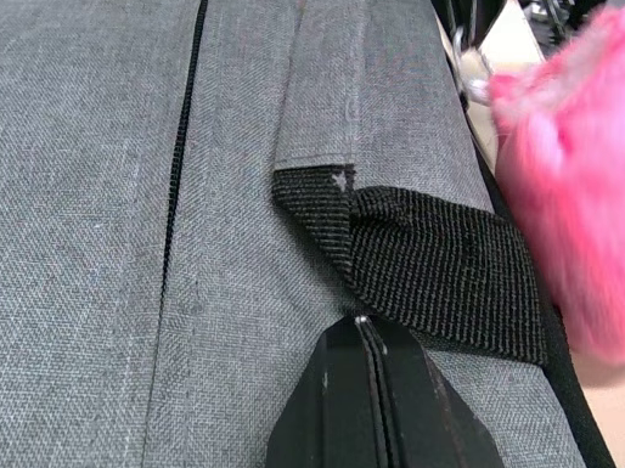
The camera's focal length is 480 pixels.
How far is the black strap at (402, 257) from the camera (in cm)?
10.5
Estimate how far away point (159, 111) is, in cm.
11.5
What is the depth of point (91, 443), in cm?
7.3
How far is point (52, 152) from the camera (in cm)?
10.2
